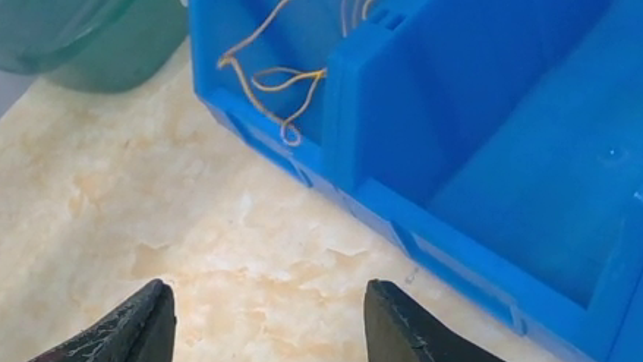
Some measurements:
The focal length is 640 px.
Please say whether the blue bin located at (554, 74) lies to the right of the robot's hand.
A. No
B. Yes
B

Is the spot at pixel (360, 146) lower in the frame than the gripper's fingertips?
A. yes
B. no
B

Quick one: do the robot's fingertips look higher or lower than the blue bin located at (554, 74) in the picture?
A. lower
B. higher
A

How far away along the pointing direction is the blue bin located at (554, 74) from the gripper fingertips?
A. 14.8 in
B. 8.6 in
B

